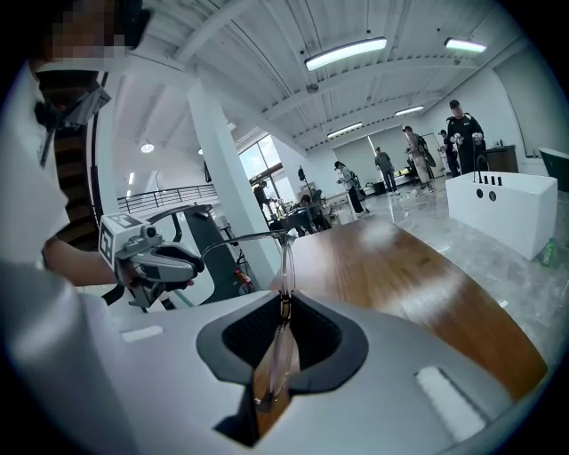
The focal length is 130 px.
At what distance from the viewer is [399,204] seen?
277.9 cm

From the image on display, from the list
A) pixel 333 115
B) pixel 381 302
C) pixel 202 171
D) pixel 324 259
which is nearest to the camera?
pixel 381 302

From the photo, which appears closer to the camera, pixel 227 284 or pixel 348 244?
pixel 348 244

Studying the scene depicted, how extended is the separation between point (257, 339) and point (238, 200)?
3.549ft

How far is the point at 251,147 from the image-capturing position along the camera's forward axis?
6.03m

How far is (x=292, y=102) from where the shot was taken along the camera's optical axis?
197.2 centimetres

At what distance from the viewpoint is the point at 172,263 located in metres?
0.14

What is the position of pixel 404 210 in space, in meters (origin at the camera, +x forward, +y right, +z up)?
(2.375, 2.601, 0.323)

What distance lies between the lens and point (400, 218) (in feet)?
7.16

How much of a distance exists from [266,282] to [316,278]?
898 millimetres

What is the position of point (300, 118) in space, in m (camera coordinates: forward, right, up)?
(2.871, 0.345, 2.694)

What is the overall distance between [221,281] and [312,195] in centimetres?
244.0

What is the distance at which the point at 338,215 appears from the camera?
2862mm

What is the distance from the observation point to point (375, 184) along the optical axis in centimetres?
444.2

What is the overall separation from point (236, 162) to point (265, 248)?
2.683ft

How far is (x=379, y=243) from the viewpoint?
48.9 cm

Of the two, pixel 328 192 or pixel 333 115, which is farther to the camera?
pixel 328 192
